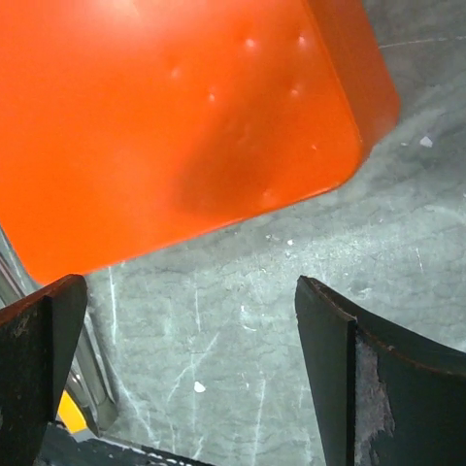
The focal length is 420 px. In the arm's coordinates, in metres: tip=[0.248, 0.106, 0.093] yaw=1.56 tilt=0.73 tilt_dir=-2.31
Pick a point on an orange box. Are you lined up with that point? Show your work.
Orange box: pixel (100, 116)
Spot straight below the gripper: (289, 213)
Error right in the picture ~ -0.048 m
Error up in the picture ~ 0.053 m
Picture right, in the arm's axes = (cos(yaw), sin(yaw)) = (cos(1.56), sin(1.56)) = (0.011, 1.000)
Picture up, in the arm's axes = (-sin(yaw), cos(yaw)) = (-1.000, 0.011)
Move = error right * picture right + error up * picture up = -0.048 * (0.011, 1.000) + 0.053 * (-1.000, 0.011) = (-0.054, -0.047) m
Target = tip + move = (0.248, 0.106) + (-0.054, -0.047) = (0.194, 0.059) m
Length of the move = sqrt((-0.054)**2 + (-0.047)**2) = 0.072 m
Lined up (within 0.02 m)? 0.072 >= 0.02, so no
